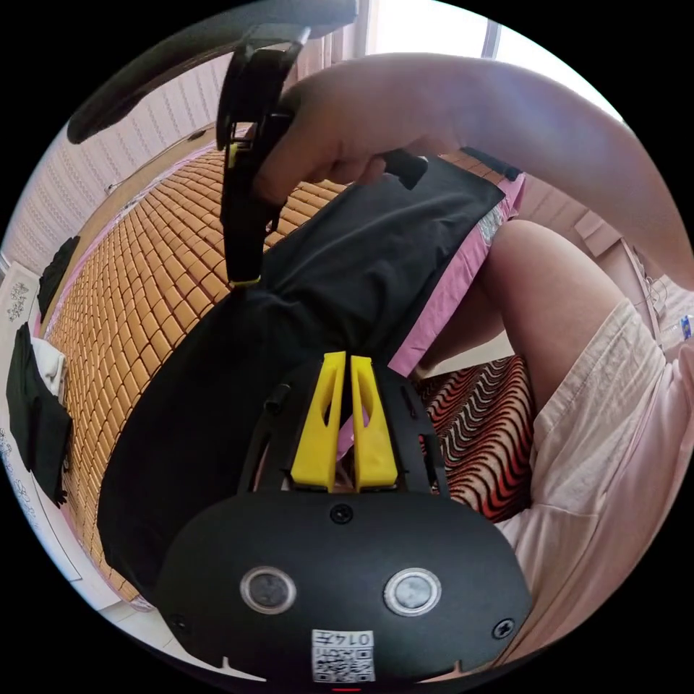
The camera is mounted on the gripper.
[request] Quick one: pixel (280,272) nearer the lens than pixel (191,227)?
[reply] yes
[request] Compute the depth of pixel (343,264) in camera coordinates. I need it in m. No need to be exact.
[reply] about 0.23 m
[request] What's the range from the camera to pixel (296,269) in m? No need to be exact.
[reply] about 0.22 m
